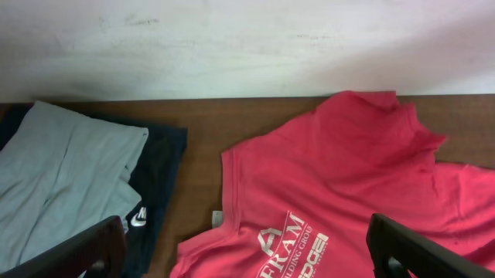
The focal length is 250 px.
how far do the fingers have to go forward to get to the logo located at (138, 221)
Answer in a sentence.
That'd be 17.1 cm.

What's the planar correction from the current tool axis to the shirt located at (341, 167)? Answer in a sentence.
To center the shirt located at (341, 167) on the tool axis, the gripper moves 15.0 cm right and 14.4 cm down.

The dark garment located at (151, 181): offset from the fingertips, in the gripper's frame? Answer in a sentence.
The fingertips will meet the dark garment located at (151, 181) after a gripper-frame move of 13.0 cm left, 13.0 cm down and 21.0 cm forward.

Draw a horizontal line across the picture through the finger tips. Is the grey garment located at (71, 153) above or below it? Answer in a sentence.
The grey garment located at (71, 153) appears above the finger tips in the picture.

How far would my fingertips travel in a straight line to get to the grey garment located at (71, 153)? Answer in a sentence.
It's 30.0 cm.

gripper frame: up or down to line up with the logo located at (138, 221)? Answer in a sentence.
In the end effector's frame, the vertical direction toward the logo located at (138, 221) is down.

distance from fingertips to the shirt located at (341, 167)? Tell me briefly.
Looks like 34.0 cm.

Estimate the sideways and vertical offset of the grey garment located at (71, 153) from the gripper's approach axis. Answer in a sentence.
In the gripper frame, pointing the fingers straight at the grey garment located at (71, 153) calls for a shift of 21.5 cm left and 7.7 cm down.

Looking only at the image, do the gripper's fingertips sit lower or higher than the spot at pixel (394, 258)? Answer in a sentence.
The gripper's fingertips are higher in the image.

